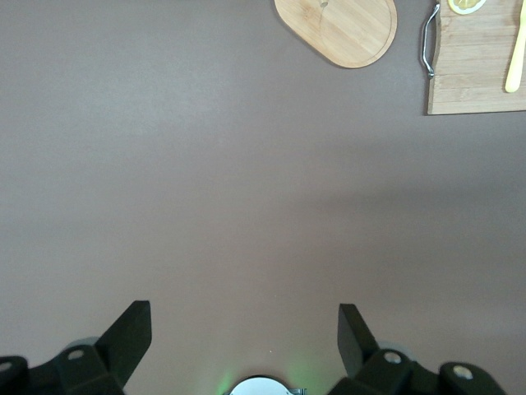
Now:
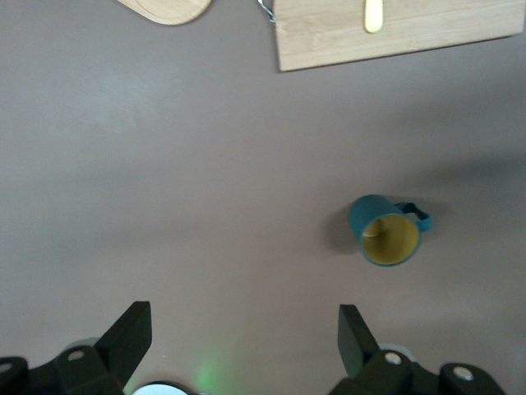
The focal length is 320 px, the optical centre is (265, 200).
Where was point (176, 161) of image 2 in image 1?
[325, 178]
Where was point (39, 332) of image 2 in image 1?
[161, 321]
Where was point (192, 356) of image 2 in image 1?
[299, 353]
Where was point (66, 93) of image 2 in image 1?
[243, 111]
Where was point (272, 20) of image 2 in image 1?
[430, 73]
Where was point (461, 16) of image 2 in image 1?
out of view
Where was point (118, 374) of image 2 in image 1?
on the gripper
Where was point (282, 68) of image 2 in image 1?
[431, 112]
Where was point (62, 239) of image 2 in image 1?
[206, 237]
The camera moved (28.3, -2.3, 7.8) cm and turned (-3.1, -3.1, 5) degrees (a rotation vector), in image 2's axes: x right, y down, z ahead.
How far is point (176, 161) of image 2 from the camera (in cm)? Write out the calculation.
In image 1: (325, 178)
Lens distortion: small
With the camera's turn undone = (325, 178) rotated by (3.1, 3.1, -5) degrees = (341, 154)
Parallax in x = 341 - 176 = 165 px
Pixels from centre = 341 - 265 = 76 px
Depth = (focal length · move right - pixels from centre · move ahead) / parallax = (320 · 28.3 - 76 · 7.8) / 165 = (9056 - 592.8) / 165 = 8463.2 / 165 = 51.3 cm
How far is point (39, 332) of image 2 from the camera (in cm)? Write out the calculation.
In image 1: (161, 321)
Lens distortion: small
With the camera's turn undone = (161, 321) rotated by (3.1, 3.1, -5) degrees = (191, 307)
Parallax in x = 191 - 39 = 152 px
Pixels from centre = 191 - 265 = -74 px
Depth = (focal length · move right - pixels from centre · move ahead) / parallax = (320 · 28.3 - (-74) · 7.8) / 152 = (9056 - (-577.2)) / 152 = 9633.2 / 152 = 63.4 cm
